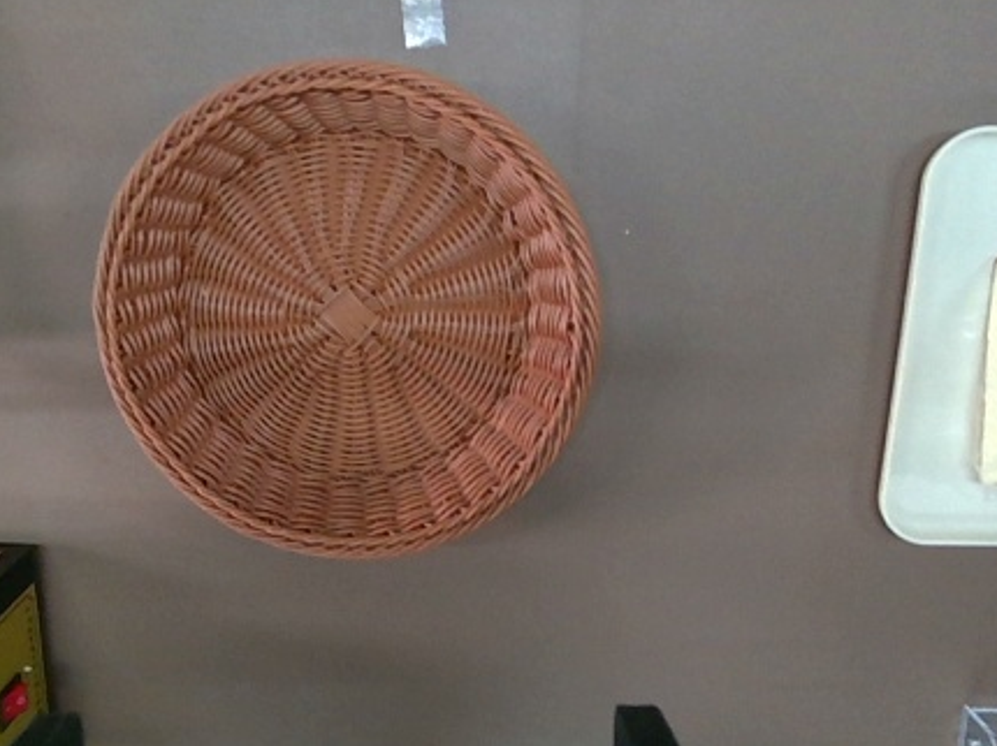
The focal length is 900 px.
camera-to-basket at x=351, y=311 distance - 57 centimetres.
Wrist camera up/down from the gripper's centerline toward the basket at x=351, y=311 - Up.
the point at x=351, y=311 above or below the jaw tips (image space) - Above.
